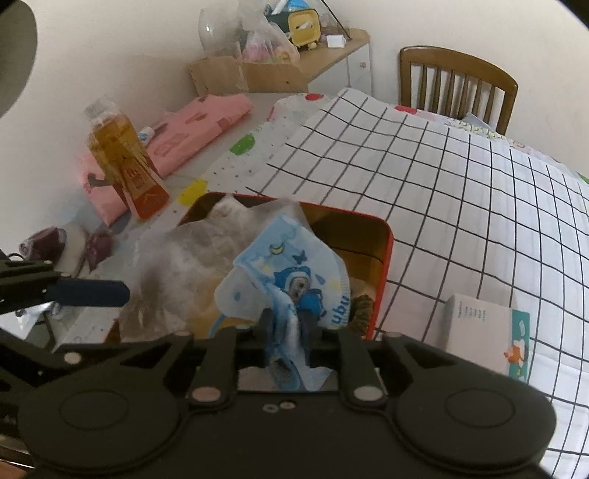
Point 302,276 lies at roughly 0.156 m from the camera.
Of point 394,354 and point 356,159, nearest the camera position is point 394,354.
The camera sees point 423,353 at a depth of 0.074 m.
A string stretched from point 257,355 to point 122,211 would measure 0.402 m.
